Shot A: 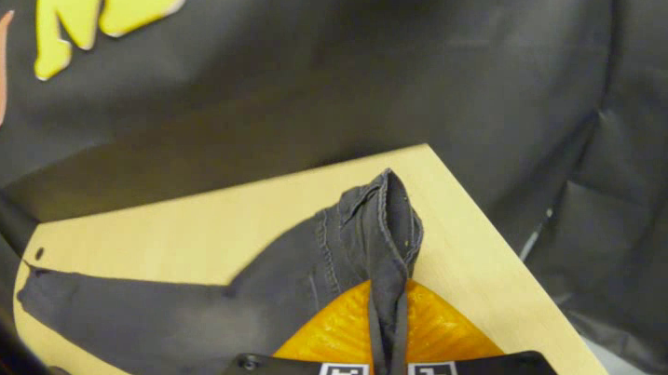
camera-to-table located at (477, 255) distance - 32 cm
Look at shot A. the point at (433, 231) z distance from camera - 37 cm
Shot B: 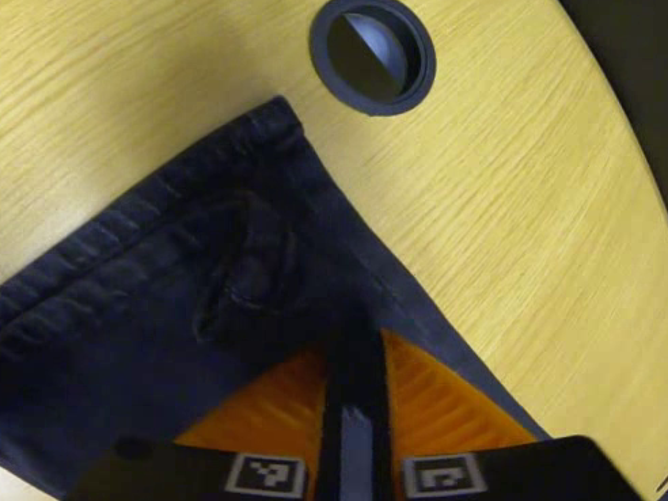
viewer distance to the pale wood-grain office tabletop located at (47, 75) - 12 cm
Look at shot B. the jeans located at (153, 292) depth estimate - 15 cm
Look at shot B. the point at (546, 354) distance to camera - 24 cm
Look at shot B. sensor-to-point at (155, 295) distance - 15 cm
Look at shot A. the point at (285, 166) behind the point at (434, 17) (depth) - 16 cm
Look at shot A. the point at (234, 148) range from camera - 49 cm
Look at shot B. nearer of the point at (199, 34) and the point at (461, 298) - The point at (199, 34)
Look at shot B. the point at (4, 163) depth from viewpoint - 12 cm
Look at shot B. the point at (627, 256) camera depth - 27 cm
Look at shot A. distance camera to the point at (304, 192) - 51 cm
